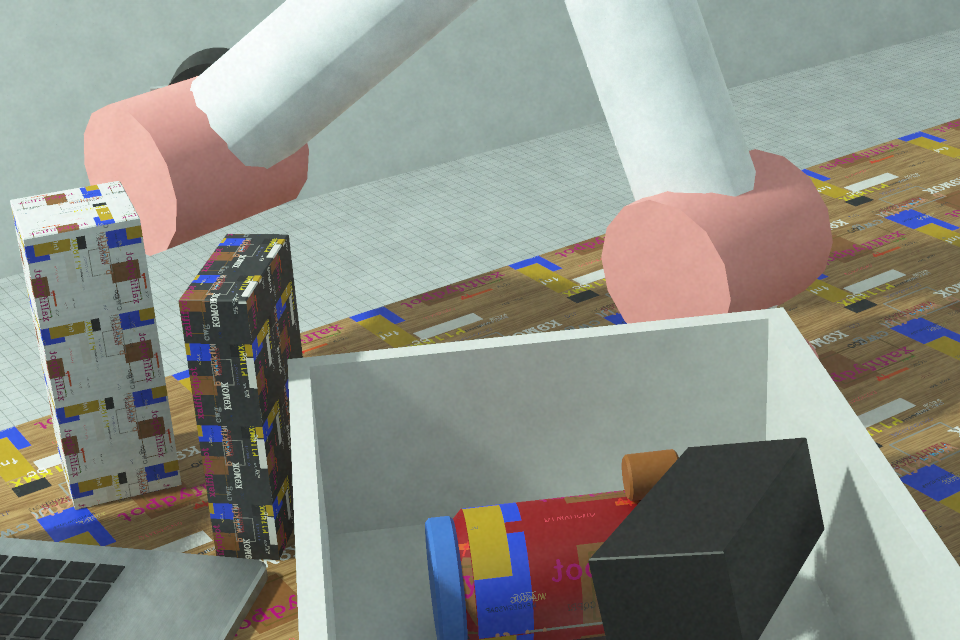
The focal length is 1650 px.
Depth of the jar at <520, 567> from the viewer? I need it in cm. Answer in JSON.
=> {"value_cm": 86.5}
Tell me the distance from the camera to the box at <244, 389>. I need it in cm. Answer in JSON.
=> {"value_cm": 95.0}
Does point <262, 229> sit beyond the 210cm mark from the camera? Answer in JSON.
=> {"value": true}
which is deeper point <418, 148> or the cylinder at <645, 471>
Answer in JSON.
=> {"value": "point <418, 148>"}
